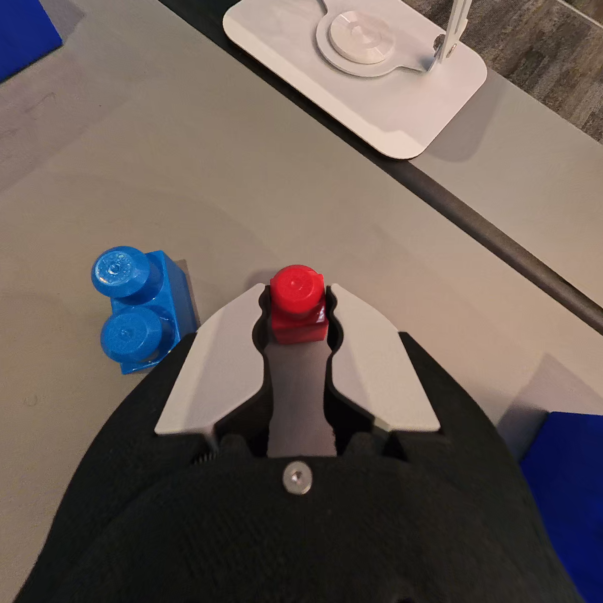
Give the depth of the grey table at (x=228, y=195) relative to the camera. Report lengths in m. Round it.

about 0.20 m

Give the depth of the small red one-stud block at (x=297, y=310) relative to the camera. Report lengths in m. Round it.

about 0.12 m

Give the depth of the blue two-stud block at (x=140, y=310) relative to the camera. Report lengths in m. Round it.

about 0.12 m

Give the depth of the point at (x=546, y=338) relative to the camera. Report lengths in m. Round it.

about 0.19 m

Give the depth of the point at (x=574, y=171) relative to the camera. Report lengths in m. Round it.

about 0.24 m

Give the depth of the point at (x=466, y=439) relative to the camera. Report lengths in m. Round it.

about 0.06 m

